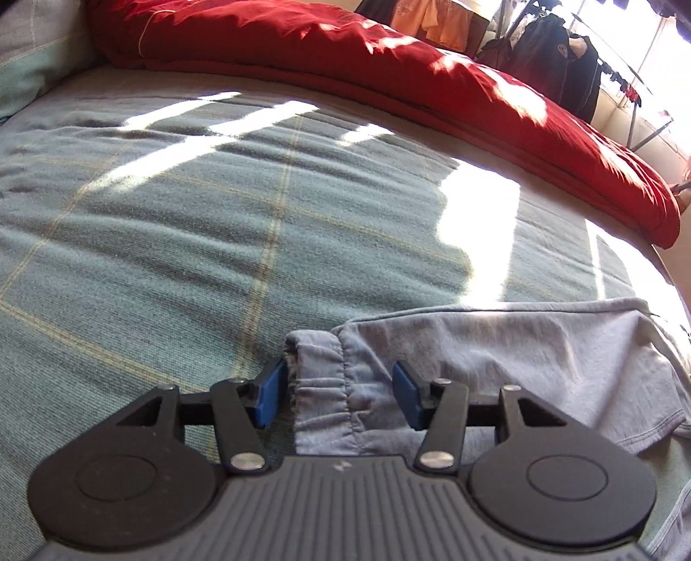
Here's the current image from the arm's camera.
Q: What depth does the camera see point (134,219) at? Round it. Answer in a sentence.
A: Point (134,219) is at a depth of 18 centimeters.
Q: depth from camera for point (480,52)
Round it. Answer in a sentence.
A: Along the camera's viewing axis, point (480,52) is 133 centimeters out.
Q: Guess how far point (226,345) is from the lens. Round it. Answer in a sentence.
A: Point (226,345) is at a depth of 15 centimeters.
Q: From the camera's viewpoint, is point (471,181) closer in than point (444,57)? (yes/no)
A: yes
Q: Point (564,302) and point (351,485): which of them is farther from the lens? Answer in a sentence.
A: Of point (564,302) and point (351,485), the one farther from the camera is point (564,302).
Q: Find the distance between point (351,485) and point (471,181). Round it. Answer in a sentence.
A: The Euclidean distance from point (351,485) to point (471,181) measures 41 centimeters.
